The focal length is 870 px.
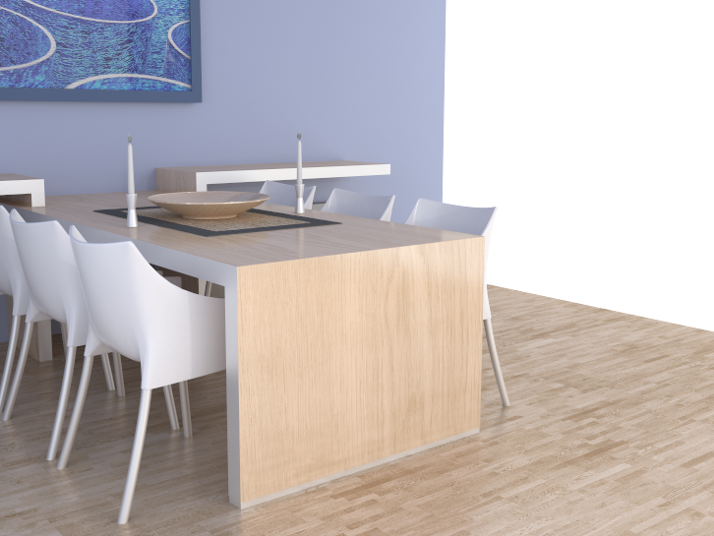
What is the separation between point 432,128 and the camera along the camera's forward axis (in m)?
5.99

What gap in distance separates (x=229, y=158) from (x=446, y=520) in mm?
3040

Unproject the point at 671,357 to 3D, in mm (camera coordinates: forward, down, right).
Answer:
(4153, 425, 1494)

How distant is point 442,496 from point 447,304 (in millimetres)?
655

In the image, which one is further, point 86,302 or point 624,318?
point 624,318

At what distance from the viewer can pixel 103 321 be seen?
258 cm

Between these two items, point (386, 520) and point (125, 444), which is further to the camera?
point (125, 444)

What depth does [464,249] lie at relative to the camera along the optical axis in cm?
300

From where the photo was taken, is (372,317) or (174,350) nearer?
(174,350)

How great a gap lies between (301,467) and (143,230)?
1071 mm

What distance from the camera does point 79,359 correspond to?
409 centimetres

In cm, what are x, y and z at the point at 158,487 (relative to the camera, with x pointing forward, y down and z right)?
(271, 67, -61)

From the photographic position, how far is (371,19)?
5.53m

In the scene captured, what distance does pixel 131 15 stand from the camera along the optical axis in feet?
14.7

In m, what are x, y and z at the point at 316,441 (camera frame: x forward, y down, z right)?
(2.71, 0.53, -0.13)

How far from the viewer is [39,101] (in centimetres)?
432

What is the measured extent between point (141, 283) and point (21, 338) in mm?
2072

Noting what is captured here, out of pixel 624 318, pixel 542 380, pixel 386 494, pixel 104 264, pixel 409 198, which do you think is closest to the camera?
pixel 104 264

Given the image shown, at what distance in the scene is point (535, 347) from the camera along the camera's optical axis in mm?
4315

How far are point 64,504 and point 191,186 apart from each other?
2167 mm

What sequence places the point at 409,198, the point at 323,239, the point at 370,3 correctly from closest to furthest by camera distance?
the point at 323,239, the point at 370,3, the point at 409,198

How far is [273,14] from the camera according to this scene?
16.7 ft

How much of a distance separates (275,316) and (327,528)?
0.61m
